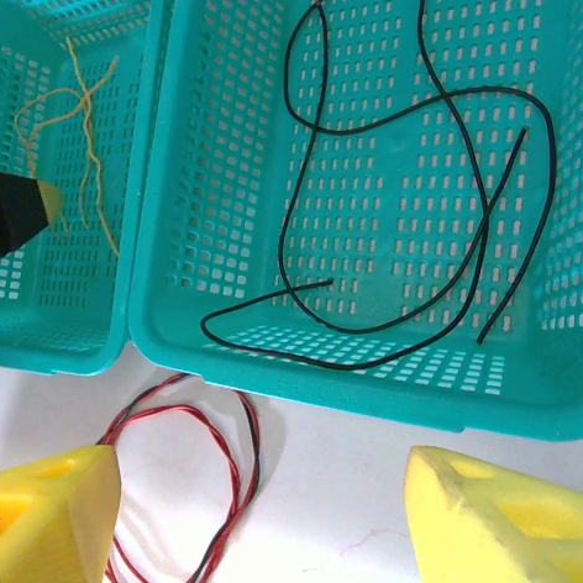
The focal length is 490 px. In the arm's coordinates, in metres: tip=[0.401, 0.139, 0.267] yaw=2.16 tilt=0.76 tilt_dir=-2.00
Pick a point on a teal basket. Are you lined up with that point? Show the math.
Teal basket: pixel (388, 215)
Spot straight below the gripper: (403, 414)
Error right in the picture ≈ -0.023 m
Error up in the picture ≈ 0.130 m
Picture right, in the arm's axes = (cos(yaw), sin(yaw)) = (cos(2.16), sin(2.16)) = (-0.556, 0.831)
Picture up, in the arm's axes = (-sin(yaw), cos(yaw)) = (-0.831, -0.556)
Move = error right × picture right + error up × picture up = -0.023 × (-0.556, 0.831) + 0.130 × (-0.831, -0.556) = (-0.095, -0.091) m
New position = tip + move = (0.401, 0.139) + (-0.095, -0.091) = (0.306, 0.048) m
Length of the move = √((-0.095)² + (-0.091)²) = 0.132 m
Lined up (within 0.02 m)? 0.132 ≥ 0.02, so no
